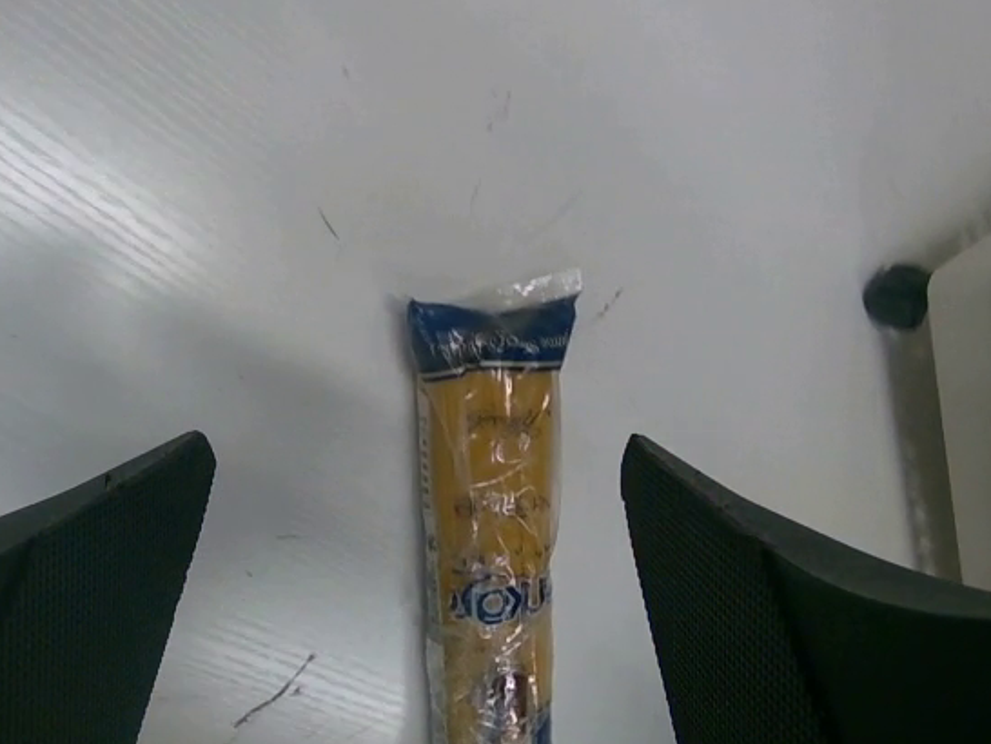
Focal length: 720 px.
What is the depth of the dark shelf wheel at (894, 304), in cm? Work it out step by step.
Actual size ≈ 4.0 cm
Endpoints: (892, 328), (898, 263)
Size in pixels = √((898 - 892)² + (328 - 263)²) = 65 px
Distance = focal length · actual size / size in pixels = 720 · 4.0 / 65 = 44.3 cm
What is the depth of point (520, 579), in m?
0.305
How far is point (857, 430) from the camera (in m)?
0.460
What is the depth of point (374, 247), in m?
0.291
